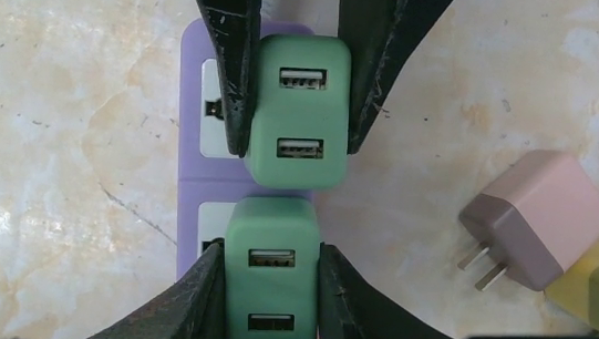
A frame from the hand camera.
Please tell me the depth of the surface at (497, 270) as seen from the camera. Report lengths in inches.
7.9in
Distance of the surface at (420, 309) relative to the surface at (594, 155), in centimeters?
10.5cm
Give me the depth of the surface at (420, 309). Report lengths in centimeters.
21.5cm
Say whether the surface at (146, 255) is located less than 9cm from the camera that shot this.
No
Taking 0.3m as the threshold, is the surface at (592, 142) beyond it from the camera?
No
